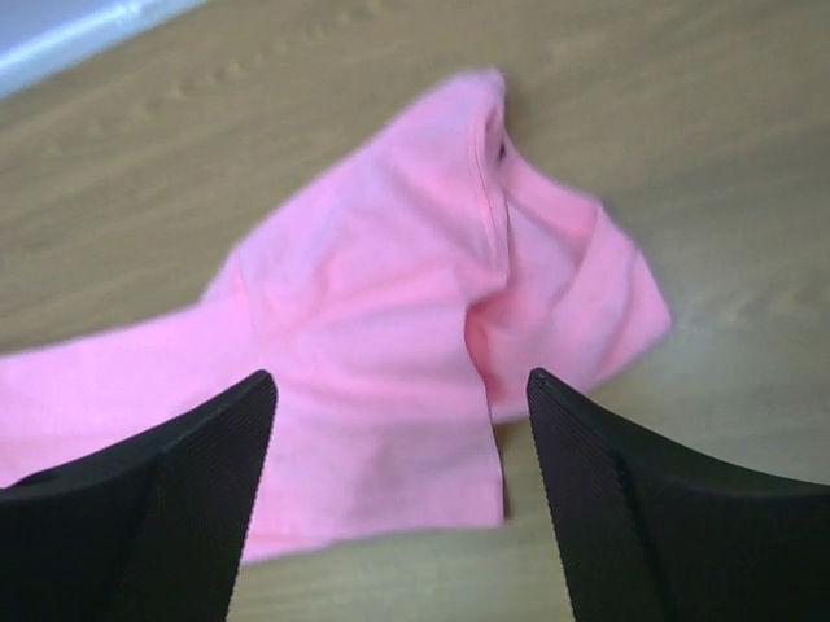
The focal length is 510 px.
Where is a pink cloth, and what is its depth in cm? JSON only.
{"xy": [433, 271], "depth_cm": 26.0}
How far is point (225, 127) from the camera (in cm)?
35.2
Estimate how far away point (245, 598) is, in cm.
31.7
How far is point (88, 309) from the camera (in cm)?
38.0
